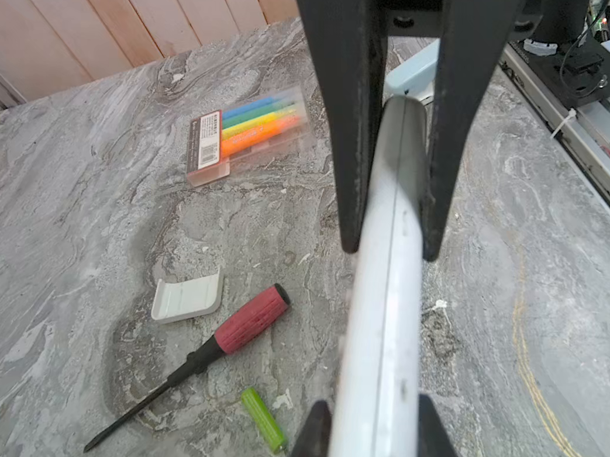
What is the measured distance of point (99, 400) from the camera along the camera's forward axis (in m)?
0.328

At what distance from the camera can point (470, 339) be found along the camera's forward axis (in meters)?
0.255

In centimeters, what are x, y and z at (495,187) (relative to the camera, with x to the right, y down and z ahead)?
(16.2, -3.2, 30.9)

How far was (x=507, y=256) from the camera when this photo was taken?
27.5 centimetres

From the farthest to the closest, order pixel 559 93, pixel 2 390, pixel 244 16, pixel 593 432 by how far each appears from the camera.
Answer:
pixel 244 16 → pixel 2 390 → pixel 559 93 → pixel 593 432

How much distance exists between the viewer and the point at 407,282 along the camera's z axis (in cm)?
8.9

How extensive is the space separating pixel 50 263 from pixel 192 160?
6.38 inches

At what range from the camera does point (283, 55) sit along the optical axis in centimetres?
53.2

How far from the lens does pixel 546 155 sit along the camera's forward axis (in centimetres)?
30.8

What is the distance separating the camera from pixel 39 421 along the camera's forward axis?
0.336 m

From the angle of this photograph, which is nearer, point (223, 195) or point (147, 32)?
point (223, 195)

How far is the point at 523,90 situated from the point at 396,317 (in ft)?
1.269

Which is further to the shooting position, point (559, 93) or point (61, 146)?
point (61, 146)

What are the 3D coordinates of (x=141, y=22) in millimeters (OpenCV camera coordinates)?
(-255, -311, 658)

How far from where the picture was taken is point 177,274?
372 mm

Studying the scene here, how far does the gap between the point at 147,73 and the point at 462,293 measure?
548mm

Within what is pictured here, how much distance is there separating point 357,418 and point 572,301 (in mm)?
241

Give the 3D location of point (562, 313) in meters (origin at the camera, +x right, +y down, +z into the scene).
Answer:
(0.171, 0.053, 0.241)

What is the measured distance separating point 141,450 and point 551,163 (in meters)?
0.366

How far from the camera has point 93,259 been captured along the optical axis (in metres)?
0.419

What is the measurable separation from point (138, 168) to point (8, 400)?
23.1 cm

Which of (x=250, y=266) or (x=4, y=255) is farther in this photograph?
(x=4, y=255)

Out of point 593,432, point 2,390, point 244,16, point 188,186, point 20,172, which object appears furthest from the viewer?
point 244,16
